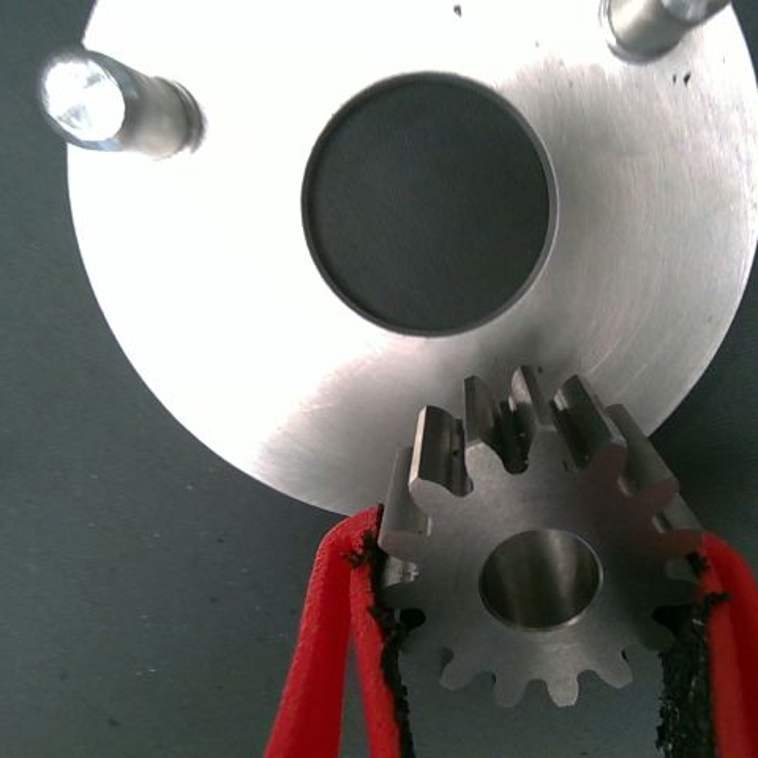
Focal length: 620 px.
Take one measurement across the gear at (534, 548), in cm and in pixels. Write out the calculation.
Real size ≈ 4.7 cm
Endpoints: (440, 410), (625, 683)
Apparent size = sqrt((625 - 440)^2 + (683 - 410)^2) = 330 px
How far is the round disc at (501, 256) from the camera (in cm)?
12.4
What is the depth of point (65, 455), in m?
0.134
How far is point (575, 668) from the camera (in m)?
0.082
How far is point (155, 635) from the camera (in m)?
0.149
